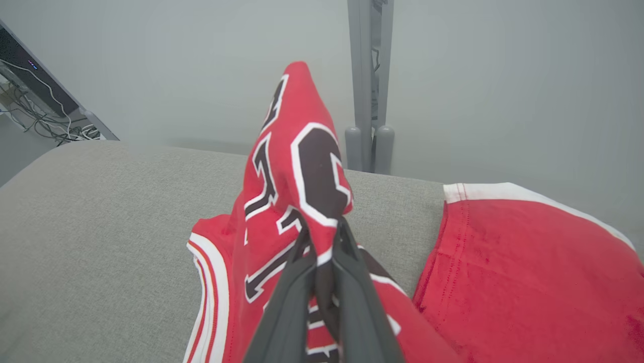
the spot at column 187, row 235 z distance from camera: 283 millimetres.
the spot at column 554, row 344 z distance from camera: 156 millimetres.
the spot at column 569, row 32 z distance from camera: 331 millimetres.
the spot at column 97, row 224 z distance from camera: 315 millimetres.
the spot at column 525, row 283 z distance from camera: 175 millimetres.
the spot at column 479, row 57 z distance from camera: 398 millimetres.
